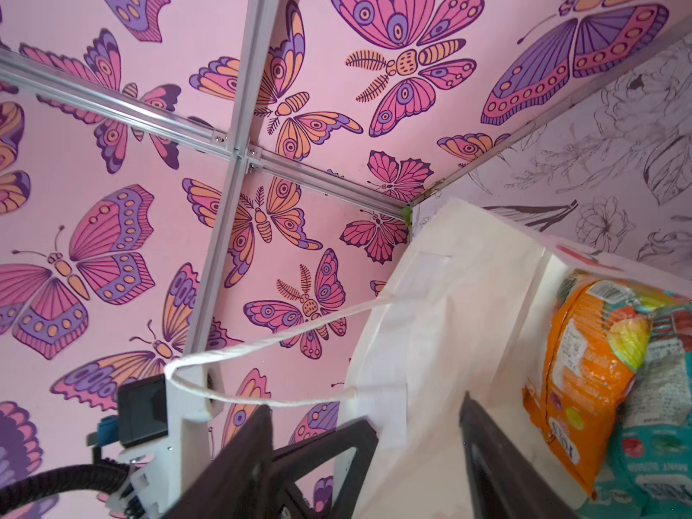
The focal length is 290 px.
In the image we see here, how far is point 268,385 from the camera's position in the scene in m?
0.538

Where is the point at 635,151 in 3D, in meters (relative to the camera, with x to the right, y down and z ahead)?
(0.320, -0.112, 0.298)

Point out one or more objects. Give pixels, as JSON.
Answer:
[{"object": "orange packet", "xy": [582, 386]}]

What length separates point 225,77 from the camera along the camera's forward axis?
45.3cm

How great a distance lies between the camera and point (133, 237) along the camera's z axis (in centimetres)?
50.4

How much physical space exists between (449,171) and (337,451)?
545mm

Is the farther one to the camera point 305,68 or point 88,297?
point 88,297

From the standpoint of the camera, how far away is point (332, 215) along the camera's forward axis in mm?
667

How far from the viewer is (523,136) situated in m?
0.452

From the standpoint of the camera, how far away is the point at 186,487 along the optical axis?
0.157 meters

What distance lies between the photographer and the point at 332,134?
53.9 cm

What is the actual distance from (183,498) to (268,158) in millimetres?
600

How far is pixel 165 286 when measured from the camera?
50.8 cm

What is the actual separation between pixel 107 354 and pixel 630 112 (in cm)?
75.0

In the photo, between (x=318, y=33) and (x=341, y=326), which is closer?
(x=318, y=33)

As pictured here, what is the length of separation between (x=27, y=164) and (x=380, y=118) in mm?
545

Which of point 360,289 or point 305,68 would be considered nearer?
point 305,68

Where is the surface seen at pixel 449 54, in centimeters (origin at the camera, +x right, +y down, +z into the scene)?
(13.7, -25.5, 37.3)
